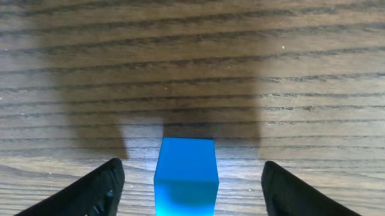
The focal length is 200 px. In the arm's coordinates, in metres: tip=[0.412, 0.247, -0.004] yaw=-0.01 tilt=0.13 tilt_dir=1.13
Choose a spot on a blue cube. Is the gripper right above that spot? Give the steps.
Blue cube: pixel (187, 173)
Going straight down, the gripper lands at: (193, 168)
Offset right in the picture ≈ -0.002 m
Offset up in the picture ≈ 0.012 m (measured in the arm's xy plane; from this camera angle, the point appears below the landing spot)
Picture right, in the arm's axes = (cos(yaw), sin(yaw)) = (cos(-0.01), sin(-0.01)) = (1.000, -0.010)
Picture up, in the arm's axes = (-sin(yaw), cos(yaw)) = (0.010, 1.000)
Move = offset right · picture right + offset up · picture up = -0.002 · (1.000, -0.010) + 0.012 · (0.010, 1.000) = (-0.002, 0.012) m
Goal = tip + move = (0.412, 0.247) + (-0.002, 0.012) = (0.410, 0.259) m
Distance to move = √((-0.002)² + 0.012²) = 0.012 m
Lined up (within 0.02 m)? 0.012 < 0.02, so yes
